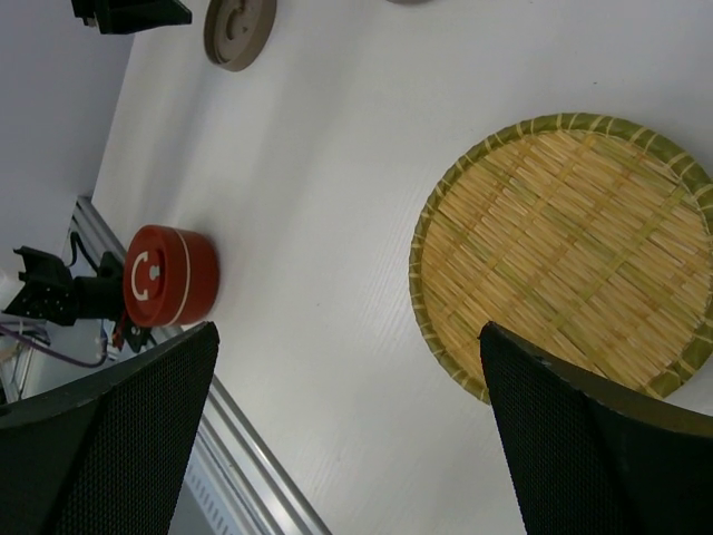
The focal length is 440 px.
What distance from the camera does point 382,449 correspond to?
0.340 metres

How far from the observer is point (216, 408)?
489mm

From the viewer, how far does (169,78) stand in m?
0.619

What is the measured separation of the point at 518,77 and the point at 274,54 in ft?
0.920

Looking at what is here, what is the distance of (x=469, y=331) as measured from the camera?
286 millimetres

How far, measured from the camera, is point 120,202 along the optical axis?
70.6 cm

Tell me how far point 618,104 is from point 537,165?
0.177 feet

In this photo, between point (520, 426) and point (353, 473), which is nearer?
point (520, 426)

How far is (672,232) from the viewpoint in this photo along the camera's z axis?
21.6 cm

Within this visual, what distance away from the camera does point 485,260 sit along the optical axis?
0.932ft

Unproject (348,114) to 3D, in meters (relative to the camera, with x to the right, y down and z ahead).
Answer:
(-0.007, -0.139, 0.386)

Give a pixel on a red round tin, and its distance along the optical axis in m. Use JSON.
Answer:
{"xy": [168, 278], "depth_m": 0.454}

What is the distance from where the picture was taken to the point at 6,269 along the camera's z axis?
1.696ft

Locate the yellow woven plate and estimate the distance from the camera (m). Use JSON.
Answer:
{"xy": [568, 251], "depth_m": 0.254}

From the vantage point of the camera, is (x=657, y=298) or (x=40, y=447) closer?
(x=40, y=447)

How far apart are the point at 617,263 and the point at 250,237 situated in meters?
0.348

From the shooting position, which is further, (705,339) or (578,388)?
(705,339)

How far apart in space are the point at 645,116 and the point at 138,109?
2.269ft

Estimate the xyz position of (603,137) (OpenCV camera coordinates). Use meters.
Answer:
(0.135, -0.073, 0.237)
